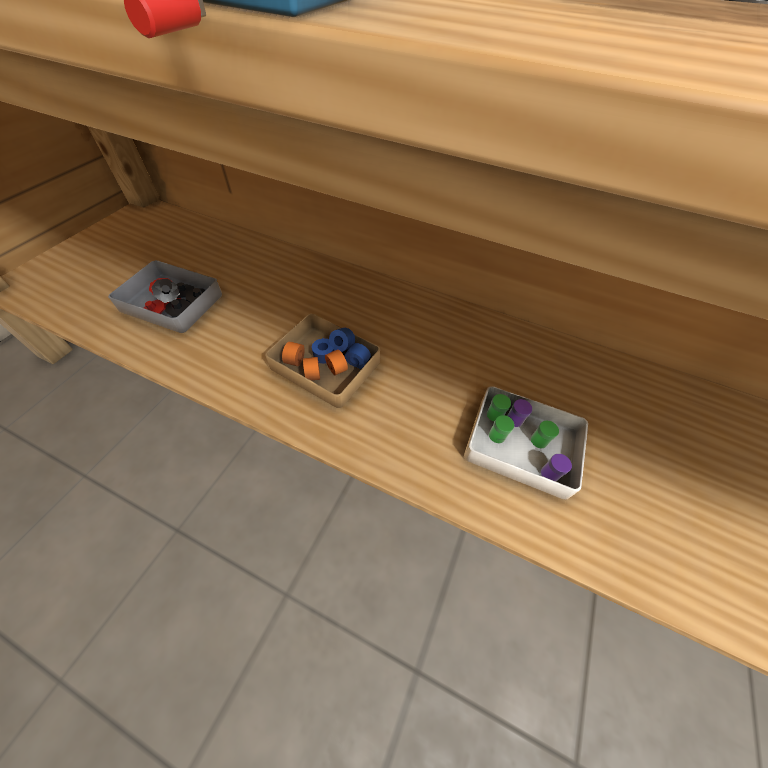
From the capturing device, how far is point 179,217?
1.157 metres

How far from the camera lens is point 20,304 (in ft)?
2.972

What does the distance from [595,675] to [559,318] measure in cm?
77.9

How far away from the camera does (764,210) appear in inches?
5.63

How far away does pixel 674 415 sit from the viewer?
0.779 metres

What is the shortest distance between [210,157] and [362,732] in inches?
35.13

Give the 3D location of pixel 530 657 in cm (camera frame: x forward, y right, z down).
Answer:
(72.7, 29.3, 54.7)

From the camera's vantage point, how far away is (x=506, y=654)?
0.728m

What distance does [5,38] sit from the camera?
0.243 metres

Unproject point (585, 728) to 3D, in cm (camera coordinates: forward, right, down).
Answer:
(66.8, 37.0, 63.3)

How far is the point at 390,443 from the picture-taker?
2.352 ft

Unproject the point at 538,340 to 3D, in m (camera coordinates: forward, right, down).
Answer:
(0.895, 0.381, -0.107)

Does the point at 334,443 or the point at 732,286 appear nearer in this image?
the point at 732,286

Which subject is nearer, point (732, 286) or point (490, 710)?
point (732, 286)

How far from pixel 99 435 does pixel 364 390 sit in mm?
757

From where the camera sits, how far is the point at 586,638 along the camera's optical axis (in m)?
0.748

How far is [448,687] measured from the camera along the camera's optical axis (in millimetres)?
695

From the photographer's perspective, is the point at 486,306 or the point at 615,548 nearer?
the point at 615,548

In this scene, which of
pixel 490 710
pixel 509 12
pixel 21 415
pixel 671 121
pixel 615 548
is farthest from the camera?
pixel 21 415

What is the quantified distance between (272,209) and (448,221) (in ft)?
3.346

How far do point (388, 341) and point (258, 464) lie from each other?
46.4 centimetres

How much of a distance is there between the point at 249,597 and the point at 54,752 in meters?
0.366

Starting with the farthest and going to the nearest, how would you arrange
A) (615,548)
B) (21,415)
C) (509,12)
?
(21,415) → (615,548) → (509,12)
